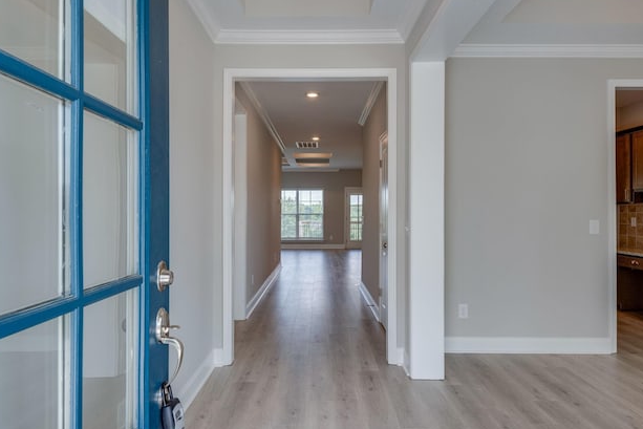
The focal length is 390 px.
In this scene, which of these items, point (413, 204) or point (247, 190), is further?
point (247, 190)

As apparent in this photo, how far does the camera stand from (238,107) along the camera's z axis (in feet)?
13.6

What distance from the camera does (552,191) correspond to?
3268mm

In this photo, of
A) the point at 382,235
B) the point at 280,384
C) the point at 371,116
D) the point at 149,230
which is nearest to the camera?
the point at 149,230

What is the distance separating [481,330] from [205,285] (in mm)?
2276

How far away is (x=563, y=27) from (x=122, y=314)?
3400mm

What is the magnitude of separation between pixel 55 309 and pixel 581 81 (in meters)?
3.92

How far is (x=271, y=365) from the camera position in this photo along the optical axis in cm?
303

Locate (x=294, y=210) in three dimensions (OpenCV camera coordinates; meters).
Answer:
(-0.91, -0.14, 12.98)

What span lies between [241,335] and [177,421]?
300 cm

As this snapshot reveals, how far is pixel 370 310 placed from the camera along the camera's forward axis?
475 centimetres

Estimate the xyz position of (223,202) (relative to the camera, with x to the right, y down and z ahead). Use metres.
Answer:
(-0.76, -0.09, 3.03)

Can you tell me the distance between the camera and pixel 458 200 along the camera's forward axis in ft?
10.7

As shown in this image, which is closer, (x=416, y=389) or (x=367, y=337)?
(x=416, y=389)

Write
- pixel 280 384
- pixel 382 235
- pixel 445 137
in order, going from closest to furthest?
1. pixel 280 384
2. pixel 445 137
3. pixel 382 235

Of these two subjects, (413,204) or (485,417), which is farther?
(413,204)

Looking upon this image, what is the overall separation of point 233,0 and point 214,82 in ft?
2.17

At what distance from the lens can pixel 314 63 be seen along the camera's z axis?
3012mm

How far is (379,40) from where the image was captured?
2991 millimetres

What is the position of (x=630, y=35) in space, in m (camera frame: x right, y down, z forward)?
(2.37, -1.37, 2.98)

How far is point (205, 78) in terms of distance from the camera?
2805mm

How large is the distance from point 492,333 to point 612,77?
7.75 feet

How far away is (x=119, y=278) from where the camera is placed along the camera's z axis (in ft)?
2.70
